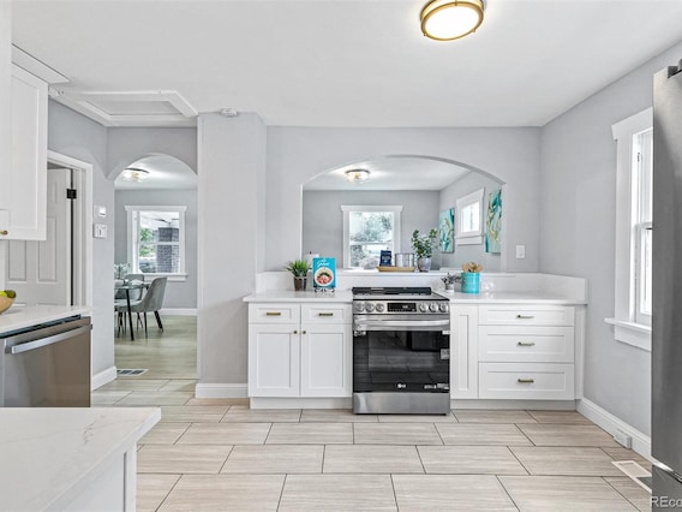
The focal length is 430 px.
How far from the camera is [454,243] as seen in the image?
277 inches

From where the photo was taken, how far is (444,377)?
128 inches

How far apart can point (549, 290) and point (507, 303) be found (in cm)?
71

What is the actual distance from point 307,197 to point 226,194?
4730mm

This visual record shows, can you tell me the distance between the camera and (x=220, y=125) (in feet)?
12.0

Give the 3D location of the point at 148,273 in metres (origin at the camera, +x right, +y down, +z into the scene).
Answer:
(-3.76, 0.34, 8.47)

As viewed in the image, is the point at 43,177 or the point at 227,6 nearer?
the point at 227,6

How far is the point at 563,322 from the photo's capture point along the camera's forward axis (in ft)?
10.8

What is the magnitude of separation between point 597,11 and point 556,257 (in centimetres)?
208

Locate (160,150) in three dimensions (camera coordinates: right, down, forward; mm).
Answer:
(-1711, -996, 4111)

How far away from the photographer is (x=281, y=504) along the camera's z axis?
2113mm

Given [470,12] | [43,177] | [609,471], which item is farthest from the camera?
[43,177]

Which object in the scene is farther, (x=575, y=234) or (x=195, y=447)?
(x=575, y=234)

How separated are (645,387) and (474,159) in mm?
2279

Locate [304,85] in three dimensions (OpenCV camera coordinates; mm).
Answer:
(-257, -1196, 3048)

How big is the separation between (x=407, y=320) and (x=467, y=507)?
139 centimetres

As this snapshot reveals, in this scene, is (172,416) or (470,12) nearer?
(470,12)

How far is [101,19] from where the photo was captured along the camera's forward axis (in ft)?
7.26

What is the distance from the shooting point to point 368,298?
131 inches

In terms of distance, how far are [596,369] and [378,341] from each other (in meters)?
1.58

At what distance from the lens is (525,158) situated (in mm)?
3990

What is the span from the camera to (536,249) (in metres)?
3.99

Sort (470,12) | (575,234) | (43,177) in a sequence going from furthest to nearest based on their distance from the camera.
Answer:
(575,234)
(43,177)
(470,12)
